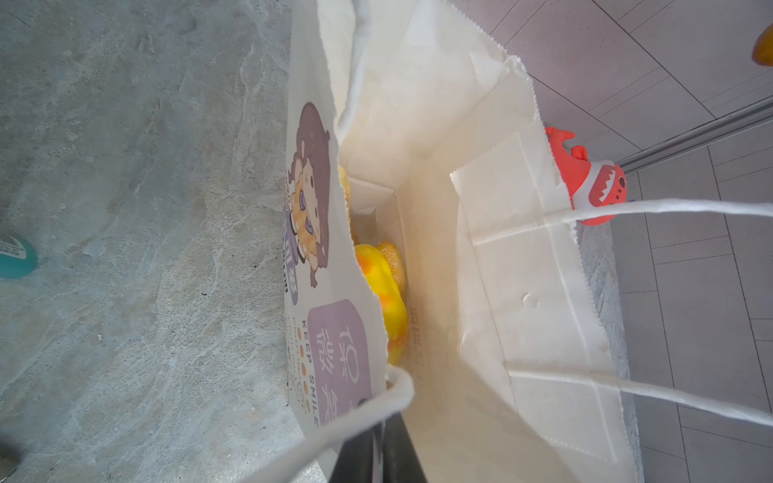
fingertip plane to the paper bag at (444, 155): 175mm
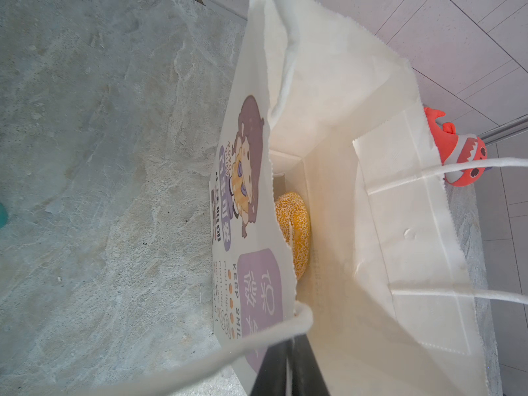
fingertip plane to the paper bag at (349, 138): 179mm
